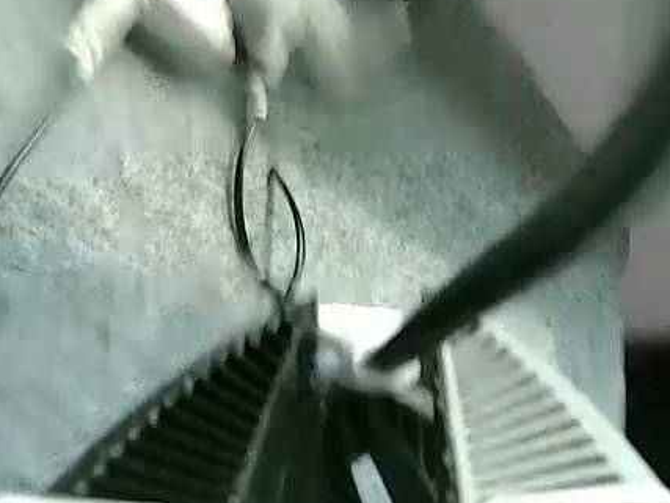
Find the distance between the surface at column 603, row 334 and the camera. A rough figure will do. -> roughly 70 cm
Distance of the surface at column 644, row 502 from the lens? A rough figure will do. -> roughly 8 cm
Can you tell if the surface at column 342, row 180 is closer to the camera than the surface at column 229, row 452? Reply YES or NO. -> NO
